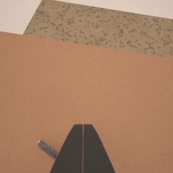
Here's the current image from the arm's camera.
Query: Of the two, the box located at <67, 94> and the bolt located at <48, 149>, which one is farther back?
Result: The box.
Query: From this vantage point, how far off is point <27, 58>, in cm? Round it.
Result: 18 centimeters.
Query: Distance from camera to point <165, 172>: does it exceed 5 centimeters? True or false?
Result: True.
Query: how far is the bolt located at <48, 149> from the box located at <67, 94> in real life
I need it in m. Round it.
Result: 0.06 meters.
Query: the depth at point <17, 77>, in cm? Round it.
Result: 17 centimeters.
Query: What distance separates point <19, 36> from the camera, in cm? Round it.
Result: 19 centimeters.
